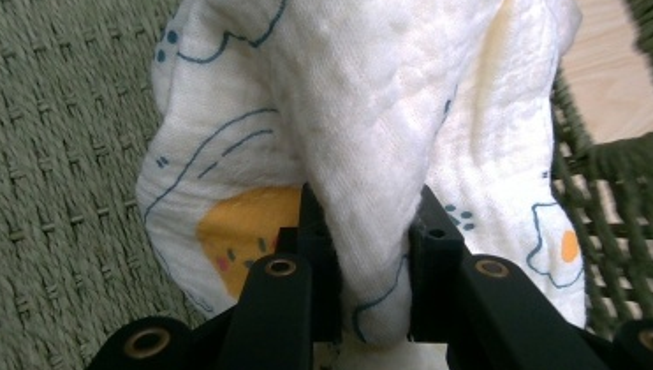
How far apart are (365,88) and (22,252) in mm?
157

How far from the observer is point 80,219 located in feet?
0.52

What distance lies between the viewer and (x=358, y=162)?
0.08 m

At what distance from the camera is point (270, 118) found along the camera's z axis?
95 mm

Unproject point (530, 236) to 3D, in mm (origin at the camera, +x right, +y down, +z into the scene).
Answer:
(59, 15, 110)

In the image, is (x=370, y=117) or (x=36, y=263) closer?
(x=370, y=117)

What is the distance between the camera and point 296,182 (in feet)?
0.34

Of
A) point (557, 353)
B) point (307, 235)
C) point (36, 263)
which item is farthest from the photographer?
point (36, 263)

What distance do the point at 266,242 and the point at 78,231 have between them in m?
0.11

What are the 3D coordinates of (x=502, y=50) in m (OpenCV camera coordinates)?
(0.050, -0.038, 0.108)

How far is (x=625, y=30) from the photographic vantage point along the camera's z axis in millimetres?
249

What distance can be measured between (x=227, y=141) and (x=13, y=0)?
14.5cm

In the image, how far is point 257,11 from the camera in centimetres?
8.4

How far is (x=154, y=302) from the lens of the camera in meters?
0.16

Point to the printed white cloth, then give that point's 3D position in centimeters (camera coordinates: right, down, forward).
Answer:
(352, 122), at (0.6, -1.3, 8.0)

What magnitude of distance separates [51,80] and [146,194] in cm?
10.5

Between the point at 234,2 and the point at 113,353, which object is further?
the point at 234,2

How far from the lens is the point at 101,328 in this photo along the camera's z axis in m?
0.16
